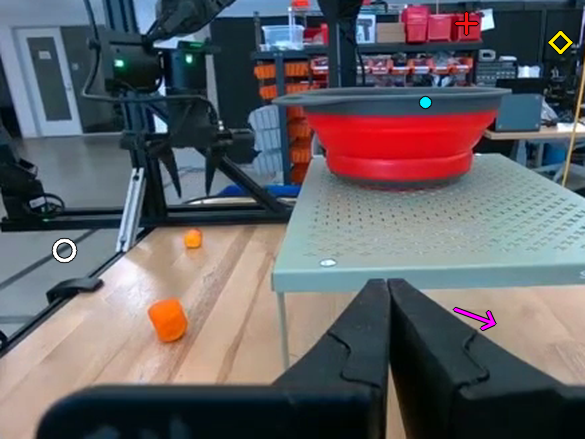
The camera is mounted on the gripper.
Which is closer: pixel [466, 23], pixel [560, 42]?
The nearer one is pixel [466, 23].
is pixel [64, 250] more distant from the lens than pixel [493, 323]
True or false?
true
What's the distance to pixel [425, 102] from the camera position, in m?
I'd estimate 0.31 m.
